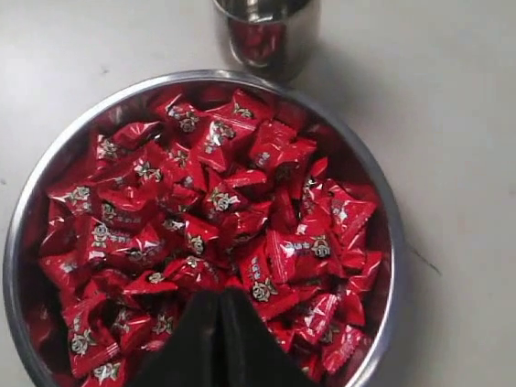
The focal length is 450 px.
Please report the left/right offset of the bowl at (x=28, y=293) from the gripper. Give it in cm.
11.5cm to the left.
How much lateral travel brings the tool tip in line with the cup (cm)?
2.9cm to the right.
Along the gripper's forward direction, how far do the fingertips have left to the cup (cm)?
18.6cm.
How far vertically does the cup sit from the gripper's forward line, in the gripper's own frame (cm)?
6.9cm up.
How much more must the gripper move forward for its fingers to be level with the bowl (cm)?
13.9cm.
